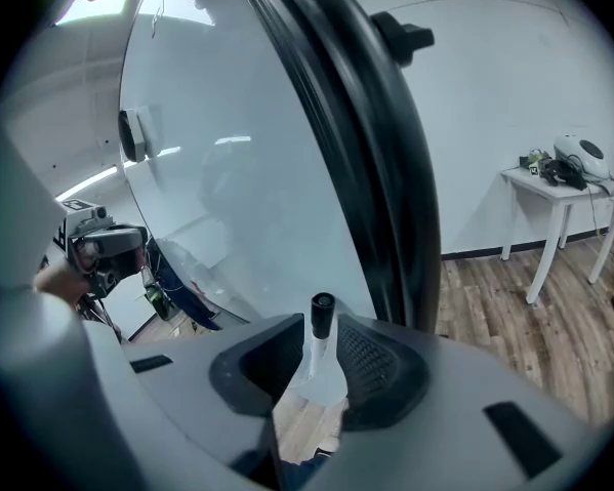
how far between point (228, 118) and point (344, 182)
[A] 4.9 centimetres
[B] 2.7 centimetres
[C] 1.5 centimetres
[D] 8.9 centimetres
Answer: D
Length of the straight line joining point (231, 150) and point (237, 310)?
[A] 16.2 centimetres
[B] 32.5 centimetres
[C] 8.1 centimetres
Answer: B
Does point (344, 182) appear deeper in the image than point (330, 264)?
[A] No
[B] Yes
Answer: A
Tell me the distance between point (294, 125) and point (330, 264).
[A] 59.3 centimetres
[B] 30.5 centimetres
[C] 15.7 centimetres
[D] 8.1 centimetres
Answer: D
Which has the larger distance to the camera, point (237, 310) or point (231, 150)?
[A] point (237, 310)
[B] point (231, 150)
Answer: A
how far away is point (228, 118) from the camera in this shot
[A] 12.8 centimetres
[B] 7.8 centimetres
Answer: B
